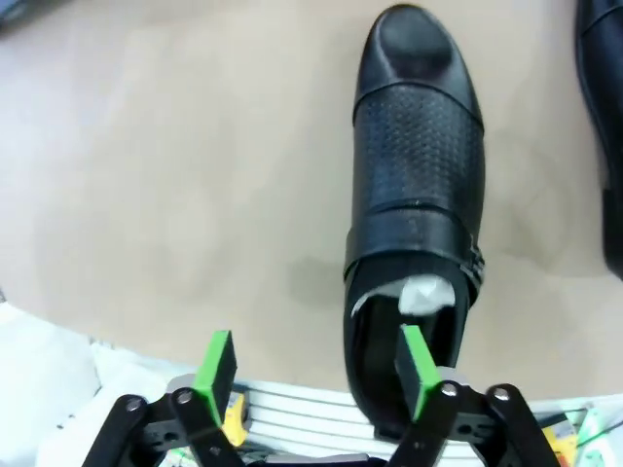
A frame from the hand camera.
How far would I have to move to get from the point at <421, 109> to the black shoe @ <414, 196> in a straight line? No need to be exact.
Somewhere around 0.06 meters.
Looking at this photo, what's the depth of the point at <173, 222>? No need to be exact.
Close to 0.29 meters.
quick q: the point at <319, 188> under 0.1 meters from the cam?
no
